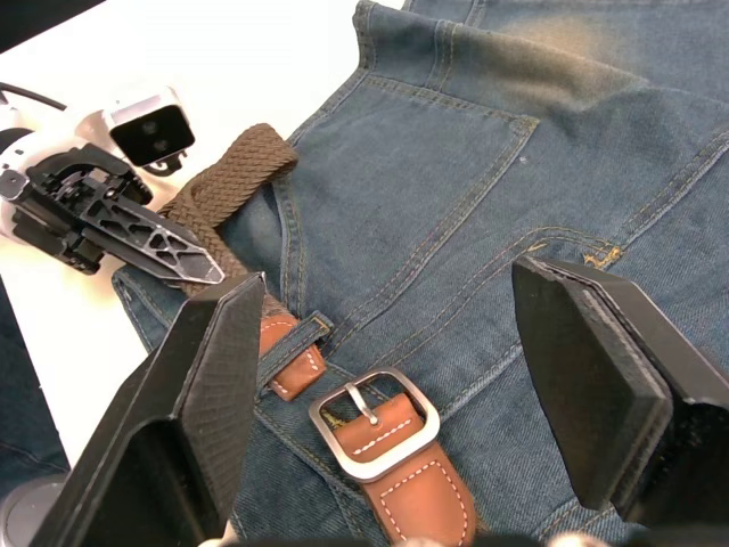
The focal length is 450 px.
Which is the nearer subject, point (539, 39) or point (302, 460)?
point (302, 460)

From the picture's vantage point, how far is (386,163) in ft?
0.986

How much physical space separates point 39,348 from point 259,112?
0.726 feet

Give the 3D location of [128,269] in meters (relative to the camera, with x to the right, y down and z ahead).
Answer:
(-0.133, 0.001, 0.251)

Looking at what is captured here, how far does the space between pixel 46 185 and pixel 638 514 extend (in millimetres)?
250

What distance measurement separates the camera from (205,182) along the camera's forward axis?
27.3 cm

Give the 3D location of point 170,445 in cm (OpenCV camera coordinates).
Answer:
(-2.7, 2.4, 6.1)

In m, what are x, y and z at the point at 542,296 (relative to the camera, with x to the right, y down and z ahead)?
(0.034, 0.005, 0.085)

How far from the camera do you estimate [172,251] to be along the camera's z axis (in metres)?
0.225

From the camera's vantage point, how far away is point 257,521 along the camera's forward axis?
192 millimetres

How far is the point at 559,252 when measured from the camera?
0.795 feet

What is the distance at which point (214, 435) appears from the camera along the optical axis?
0.068 meters

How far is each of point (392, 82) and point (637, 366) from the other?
315mm

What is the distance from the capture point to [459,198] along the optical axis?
27.9cm

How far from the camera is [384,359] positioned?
0.223 metres

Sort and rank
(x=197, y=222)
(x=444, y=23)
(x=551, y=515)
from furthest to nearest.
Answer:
(x=444, y=23) > (x=197, y=222) > (x=551, y=515)

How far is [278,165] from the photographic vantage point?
283 millimetres

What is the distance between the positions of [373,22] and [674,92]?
20.7cm

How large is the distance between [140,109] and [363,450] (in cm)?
19.6

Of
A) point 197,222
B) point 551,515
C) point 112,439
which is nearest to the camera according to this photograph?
point 112,439

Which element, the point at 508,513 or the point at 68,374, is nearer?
the point at 508,513

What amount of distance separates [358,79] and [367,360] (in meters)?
0.228

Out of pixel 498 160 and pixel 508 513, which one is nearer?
pixel 508 513
